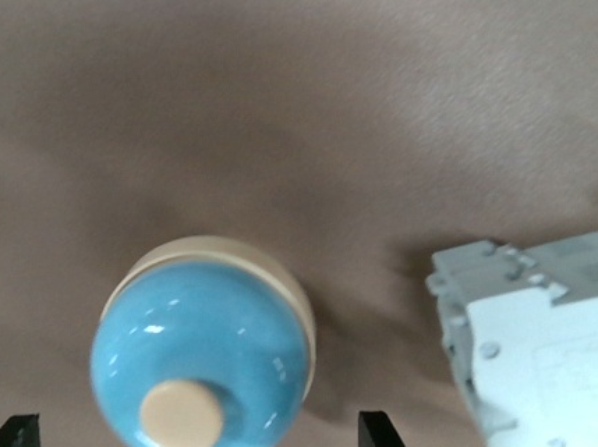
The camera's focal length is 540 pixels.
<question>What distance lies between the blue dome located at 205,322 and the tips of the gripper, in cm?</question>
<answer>I'd put it at 5.7 centimeters.</answer>
